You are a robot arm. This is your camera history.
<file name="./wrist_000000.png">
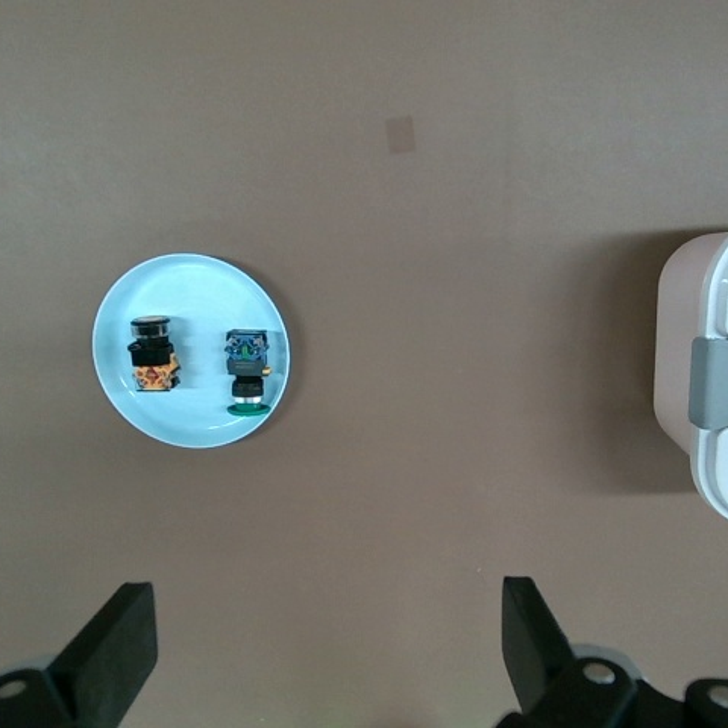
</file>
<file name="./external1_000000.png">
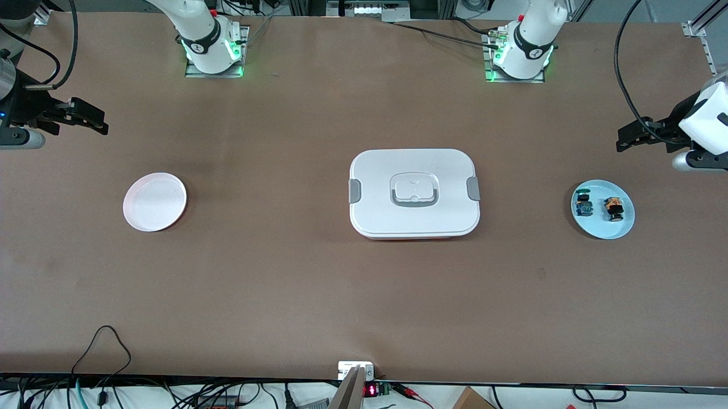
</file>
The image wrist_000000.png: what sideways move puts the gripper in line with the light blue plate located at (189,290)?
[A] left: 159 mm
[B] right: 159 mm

A

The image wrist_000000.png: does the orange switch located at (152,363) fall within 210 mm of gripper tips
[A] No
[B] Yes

A

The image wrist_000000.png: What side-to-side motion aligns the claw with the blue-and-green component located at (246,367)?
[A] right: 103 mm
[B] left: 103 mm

B

